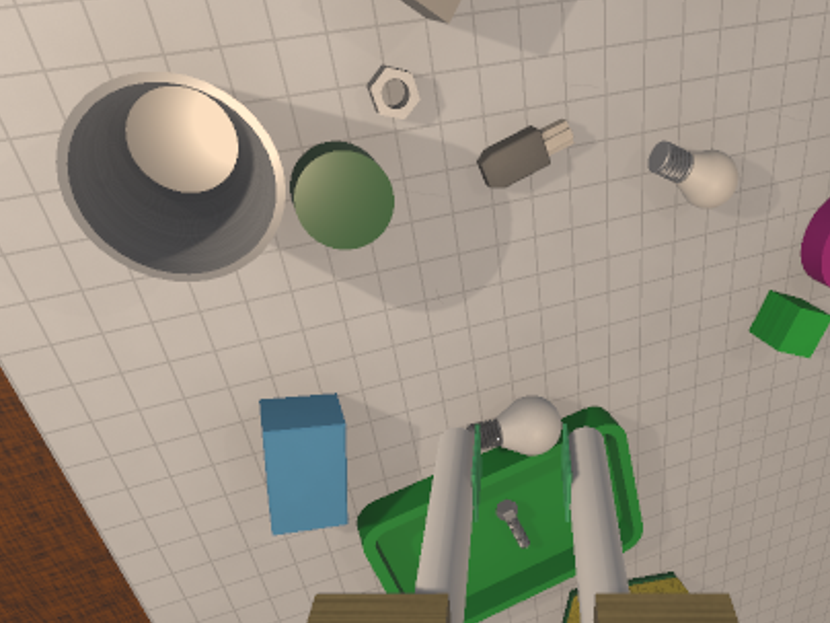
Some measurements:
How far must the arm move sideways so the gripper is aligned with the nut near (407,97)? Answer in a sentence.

The left/right displacement of the nut near (407,97) relative to the tool tip is 5.0 centimeters left.

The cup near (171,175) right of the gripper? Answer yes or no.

No

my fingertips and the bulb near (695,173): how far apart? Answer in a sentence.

Measured from the fingertips, the bulb near (695,173) is 27.9 centimeters away.

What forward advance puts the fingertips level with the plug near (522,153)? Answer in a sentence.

Along the gripper's pointing direction, the plug near (522,153) lies ahead of the fingertips by 24.3 centimeters.

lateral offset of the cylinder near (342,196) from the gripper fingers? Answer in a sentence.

For the fingers to line up with the cylinder near (342,196), the hand should shift 7.9 centimeters left.

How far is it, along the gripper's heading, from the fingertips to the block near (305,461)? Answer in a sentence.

The forward offset of the block near (305,461) from the gripper's fingertips along the approach axis is 17.5 centimeters.

